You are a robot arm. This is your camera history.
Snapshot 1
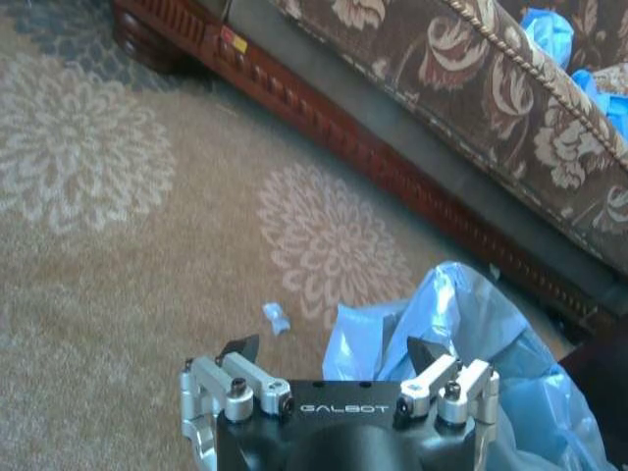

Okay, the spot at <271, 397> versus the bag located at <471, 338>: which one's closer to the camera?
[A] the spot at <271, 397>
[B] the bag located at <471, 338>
A
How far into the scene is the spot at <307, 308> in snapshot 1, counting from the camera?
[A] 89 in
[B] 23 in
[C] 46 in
B
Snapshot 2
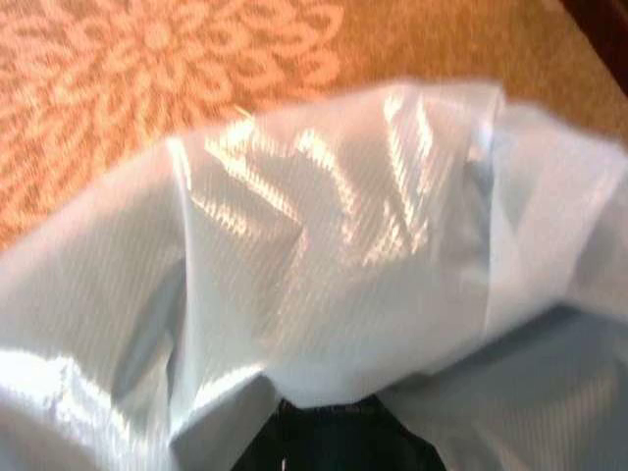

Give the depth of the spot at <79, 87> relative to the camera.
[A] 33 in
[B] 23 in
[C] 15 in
C
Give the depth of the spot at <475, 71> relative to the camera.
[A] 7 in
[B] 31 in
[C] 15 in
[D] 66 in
C
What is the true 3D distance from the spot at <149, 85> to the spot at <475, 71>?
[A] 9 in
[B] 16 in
B
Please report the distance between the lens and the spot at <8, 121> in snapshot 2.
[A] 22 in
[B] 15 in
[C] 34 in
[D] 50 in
B
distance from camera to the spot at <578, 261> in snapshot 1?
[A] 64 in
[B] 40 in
B
